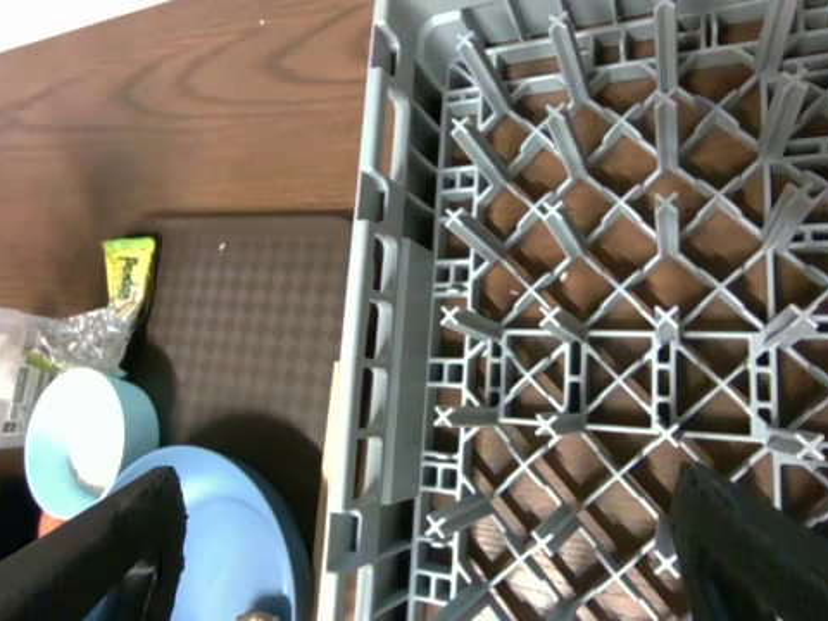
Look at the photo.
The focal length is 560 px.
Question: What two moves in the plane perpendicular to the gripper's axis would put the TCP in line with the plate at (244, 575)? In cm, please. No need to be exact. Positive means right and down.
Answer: (-14, 28)

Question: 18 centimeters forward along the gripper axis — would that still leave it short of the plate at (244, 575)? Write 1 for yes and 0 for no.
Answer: 1

